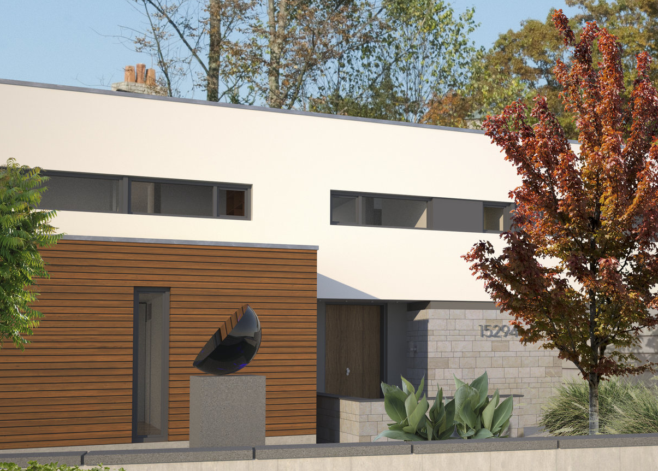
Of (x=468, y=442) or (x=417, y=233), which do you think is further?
(x=417, y=233)

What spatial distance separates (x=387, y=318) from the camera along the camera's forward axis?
25.4 meters

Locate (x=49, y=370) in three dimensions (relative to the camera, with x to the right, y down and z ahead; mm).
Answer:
(-5000, 2440, 19933)

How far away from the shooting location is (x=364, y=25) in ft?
136

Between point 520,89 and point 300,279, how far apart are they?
27.1 metres

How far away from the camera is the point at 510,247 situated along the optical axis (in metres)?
15.0

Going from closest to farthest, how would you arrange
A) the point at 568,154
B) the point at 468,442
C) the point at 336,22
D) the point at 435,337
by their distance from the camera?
the point at 468,442
the point at 568,154
the point at 435,337
the point at 336,22

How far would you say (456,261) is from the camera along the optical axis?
82.7ft

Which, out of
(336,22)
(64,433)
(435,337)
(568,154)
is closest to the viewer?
(568,154)

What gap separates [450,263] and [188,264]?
6.88 metres

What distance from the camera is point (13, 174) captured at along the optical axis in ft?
41.9

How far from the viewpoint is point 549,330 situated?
14.8 m

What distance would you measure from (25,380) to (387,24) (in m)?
29.8

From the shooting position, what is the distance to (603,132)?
1429 cm

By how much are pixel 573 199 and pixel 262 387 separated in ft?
15.5

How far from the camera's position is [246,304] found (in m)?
21.3

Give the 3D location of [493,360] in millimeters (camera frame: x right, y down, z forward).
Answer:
(3754, 2851, 24303)

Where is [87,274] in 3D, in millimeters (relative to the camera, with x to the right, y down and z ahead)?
(-4389, 719, 20261)

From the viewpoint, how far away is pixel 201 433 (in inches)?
514

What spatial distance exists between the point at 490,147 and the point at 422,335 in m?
4.85

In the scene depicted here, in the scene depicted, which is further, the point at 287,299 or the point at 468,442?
the point at 287,299

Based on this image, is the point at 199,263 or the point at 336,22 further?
the point at 336,22

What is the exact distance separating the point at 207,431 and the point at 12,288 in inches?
109
